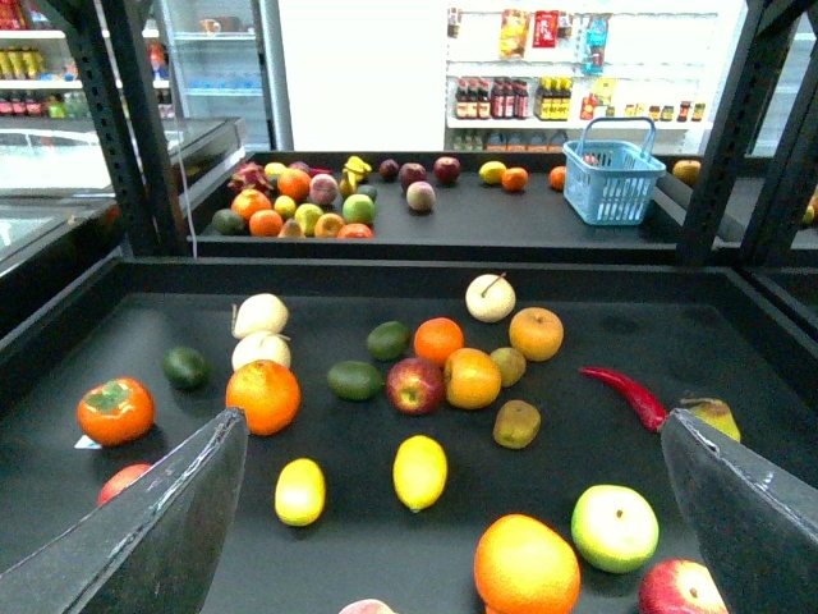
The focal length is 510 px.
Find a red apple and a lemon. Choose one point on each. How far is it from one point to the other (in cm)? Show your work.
Red apple: pixel (416, 386), depth ≈ 68.2 cm
Lemon: pixel (422, 467), depth ≈ 56.8 cm
Difference across the image ≈ 7.4 cm
Depth difference = 68.2 - 56.8 = 11.4 cm
Distance = √(difference across the image² + depth difference²) = √(7.4² + 11.4²) = 13.6 cm
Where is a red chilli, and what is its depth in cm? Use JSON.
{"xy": [640, 397], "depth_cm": 71.4}
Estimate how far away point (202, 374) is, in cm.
75.2
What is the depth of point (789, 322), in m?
0.811
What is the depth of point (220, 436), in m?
0.088
